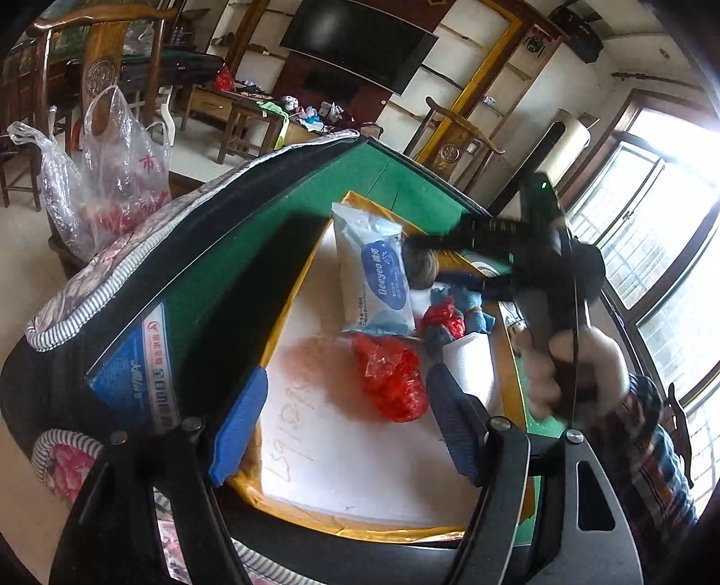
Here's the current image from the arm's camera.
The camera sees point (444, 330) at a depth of 24 cm.
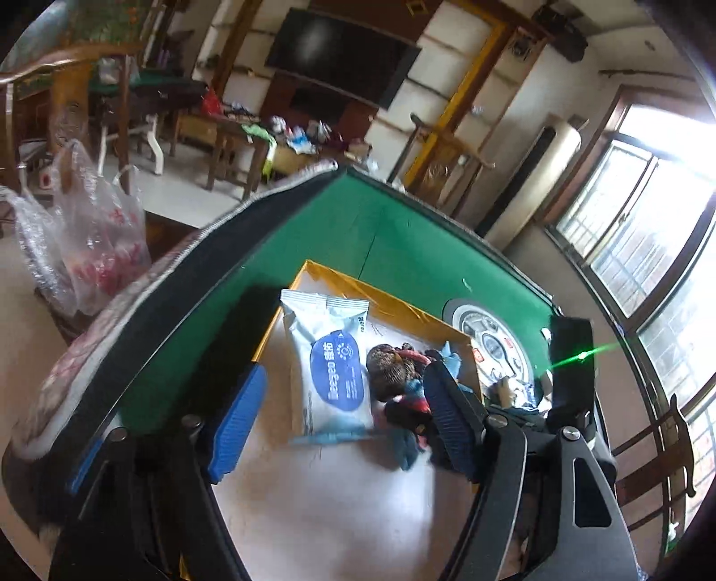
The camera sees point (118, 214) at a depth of 37 cm.
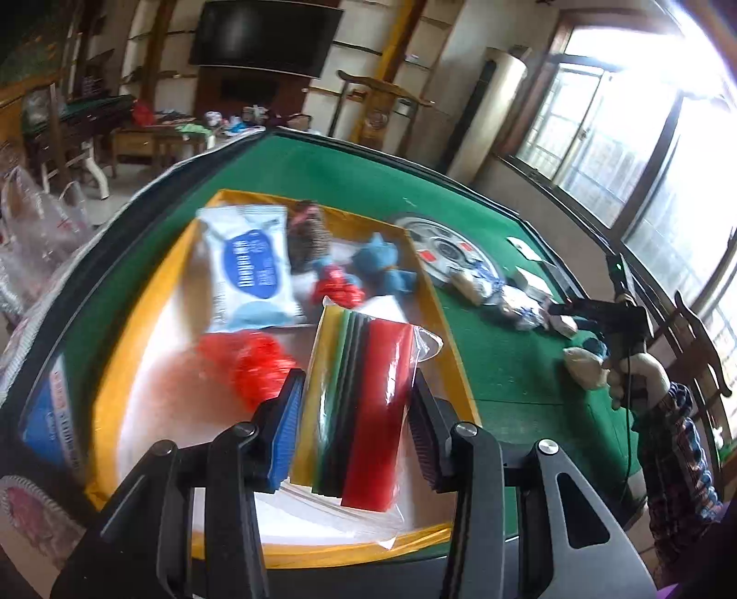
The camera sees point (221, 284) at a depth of 20 cm.
